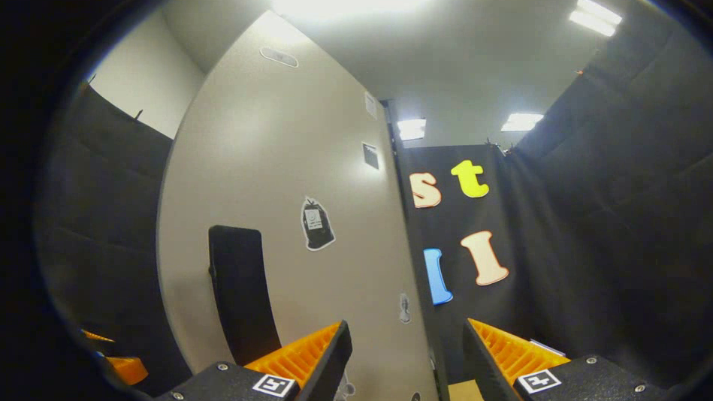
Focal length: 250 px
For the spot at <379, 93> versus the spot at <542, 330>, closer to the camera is the spot at <542, 330>.
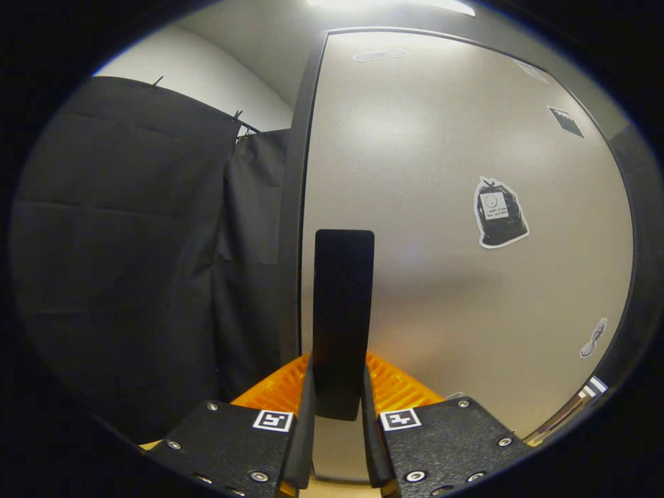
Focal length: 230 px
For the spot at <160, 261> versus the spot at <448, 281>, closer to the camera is the spot at <448, 281>.
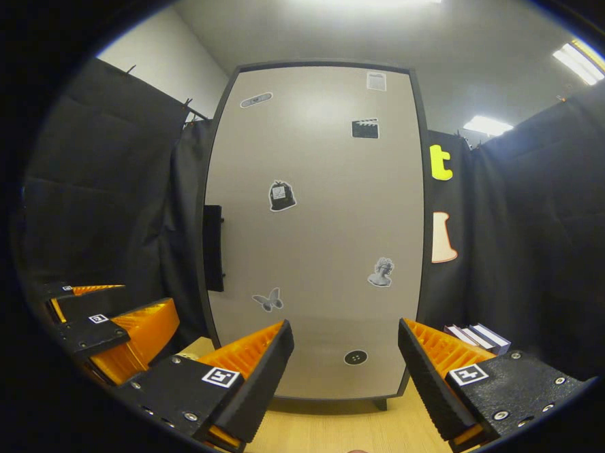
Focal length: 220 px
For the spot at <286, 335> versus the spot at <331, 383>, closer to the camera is the spot at <286, 335>.
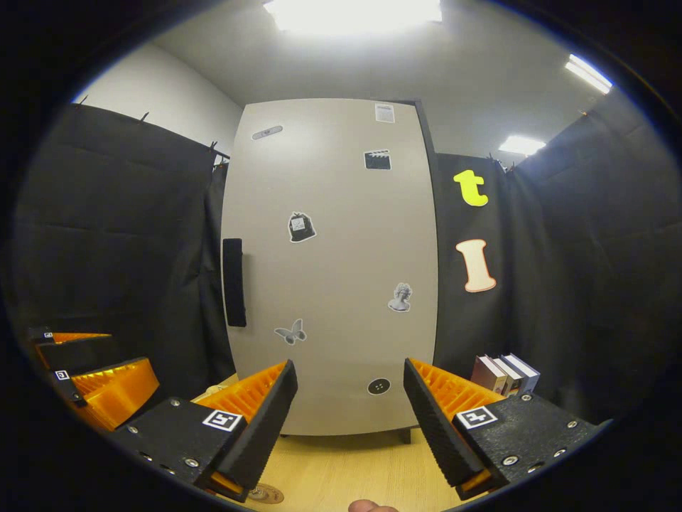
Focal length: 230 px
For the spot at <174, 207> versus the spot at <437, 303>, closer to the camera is the spot at <437, 303>.
